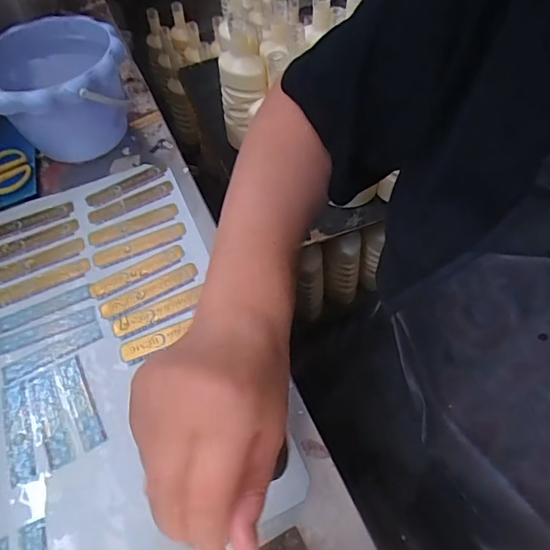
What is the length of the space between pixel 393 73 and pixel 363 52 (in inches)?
1.32

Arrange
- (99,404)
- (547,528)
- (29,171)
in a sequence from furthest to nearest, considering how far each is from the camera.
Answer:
(29,171) > (99,404) > (547,528)

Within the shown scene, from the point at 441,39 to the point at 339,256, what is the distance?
68.2 cm

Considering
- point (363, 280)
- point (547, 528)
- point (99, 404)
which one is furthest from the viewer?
point (363, 280)

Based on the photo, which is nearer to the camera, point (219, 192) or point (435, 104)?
point (435, 104)

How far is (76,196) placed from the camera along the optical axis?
546 millimetres

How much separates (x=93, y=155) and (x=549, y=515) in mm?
545

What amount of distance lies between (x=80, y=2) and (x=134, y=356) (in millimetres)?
668

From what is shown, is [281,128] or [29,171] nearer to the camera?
[281,128]

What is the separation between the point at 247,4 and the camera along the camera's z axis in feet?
5.374

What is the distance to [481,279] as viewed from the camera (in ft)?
0.783

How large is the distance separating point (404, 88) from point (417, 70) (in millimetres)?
13

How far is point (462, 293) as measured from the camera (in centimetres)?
24.7

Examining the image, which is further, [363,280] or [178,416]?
[363,280]

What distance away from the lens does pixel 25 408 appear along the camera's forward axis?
1.356 feet

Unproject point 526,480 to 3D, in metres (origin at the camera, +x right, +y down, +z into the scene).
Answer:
(0.119, 0.097, 0.231)

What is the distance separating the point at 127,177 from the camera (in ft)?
1.825

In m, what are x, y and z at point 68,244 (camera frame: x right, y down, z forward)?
(-0.211, -0.033, 0.511)

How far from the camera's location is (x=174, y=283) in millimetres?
468

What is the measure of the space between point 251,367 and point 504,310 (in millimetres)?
127

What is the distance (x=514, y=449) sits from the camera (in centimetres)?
23.2

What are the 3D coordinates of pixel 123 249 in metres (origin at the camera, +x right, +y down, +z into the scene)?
(-0.153, -0.027, 0.502)

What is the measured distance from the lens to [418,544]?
34.5cm
